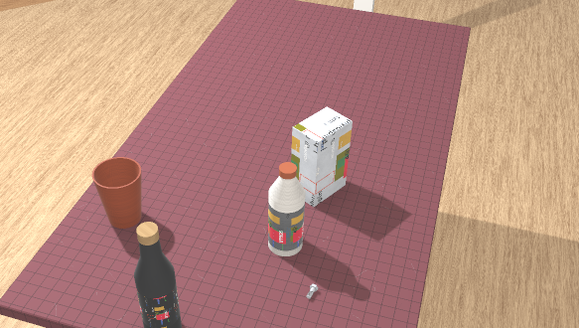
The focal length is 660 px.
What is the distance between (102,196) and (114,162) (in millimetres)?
75

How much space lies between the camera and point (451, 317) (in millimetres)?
2164

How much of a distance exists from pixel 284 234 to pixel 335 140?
8.13 inches

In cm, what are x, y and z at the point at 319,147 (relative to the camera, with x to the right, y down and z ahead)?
(5.4, -3.0, 120.3)

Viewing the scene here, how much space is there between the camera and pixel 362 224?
1.265 meters

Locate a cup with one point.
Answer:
(119,198)

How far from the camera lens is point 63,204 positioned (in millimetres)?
2521

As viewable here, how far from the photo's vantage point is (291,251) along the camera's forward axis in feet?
3.905

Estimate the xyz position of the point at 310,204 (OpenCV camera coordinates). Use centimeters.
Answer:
(4.1, 8.0, 129.9)

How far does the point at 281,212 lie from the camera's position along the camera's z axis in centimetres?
112.5

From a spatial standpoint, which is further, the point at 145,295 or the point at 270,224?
the point at 270,224

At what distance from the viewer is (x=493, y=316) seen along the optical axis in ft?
7.126

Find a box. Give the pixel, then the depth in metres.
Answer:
[321, 153], 1.218 metres

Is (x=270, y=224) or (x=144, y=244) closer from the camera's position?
(x=144, y=244)

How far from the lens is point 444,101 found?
1593 millimetres

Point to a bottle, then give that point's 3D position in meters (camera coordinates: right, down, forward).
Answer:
[156,287], at (-0.195, 0.181, 0.956)

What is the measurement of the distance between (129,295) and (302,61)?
838 mm

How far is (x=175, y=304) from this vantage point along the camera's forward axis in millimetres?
1008

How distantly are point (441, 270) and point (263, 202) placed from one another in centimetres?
121.0
